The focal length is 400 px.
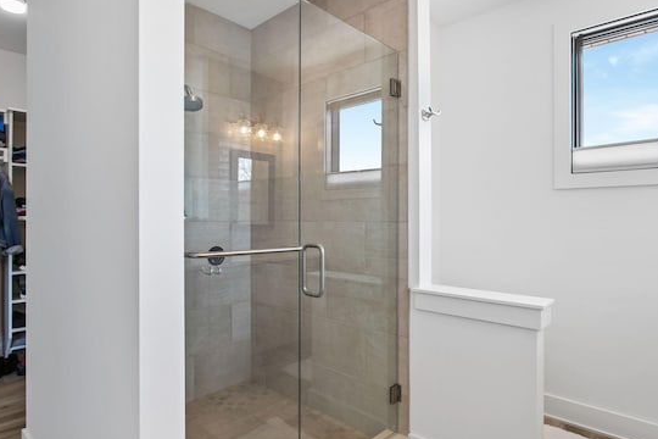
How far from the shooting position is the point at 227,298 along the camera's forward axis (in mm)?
1552

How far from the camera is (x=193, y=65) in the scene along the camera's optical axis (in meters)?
1.37

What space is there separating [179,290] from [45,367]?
3.38 feet

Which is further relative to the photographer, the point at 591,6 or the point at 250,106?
the point at 591,6

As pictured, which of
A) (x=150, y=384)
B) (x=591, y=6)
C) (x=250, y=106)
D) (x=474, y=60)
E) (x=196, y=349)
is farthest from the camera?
(x=474, y=60)

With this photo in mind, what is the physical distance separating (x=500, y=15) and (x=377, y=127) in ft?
4.62

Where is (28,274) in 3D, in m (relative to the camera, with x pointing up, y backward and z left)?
(-0.26, -1.87, 1.44)

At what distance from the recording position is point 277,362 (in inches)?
69.0

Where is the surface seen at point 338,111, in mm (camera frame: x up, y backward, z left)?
(515, -1916, -42)

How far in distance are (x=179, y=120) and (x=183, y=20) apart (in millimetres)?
283

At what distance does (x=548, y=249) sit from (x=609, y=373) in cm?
74

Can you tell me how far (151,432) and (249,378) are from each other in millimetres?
594

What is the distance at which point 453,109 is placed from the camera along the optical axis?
2.90 m

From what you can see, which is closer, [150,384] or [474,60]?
[150,384]

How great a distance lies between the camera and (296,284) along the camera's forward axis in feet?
5.89

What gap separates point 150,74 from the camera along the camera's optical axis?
104 centimetres

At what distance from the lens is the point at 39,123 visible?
1719mm

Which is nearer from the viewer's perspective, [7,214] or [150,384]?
[150,384]

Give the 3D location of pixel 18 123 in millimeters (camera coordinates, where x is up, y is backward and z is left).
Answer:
(817, -3336, 2648)

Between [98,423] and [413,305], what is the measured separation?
1382 mm

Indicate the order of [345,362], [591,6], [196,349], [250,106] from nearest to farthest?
[196,349] < [250,106] < [345,362] < [591,6]

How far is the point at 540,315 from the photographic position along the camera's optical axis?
5.23ft

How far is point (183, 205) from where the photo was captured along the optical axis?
1147 mm
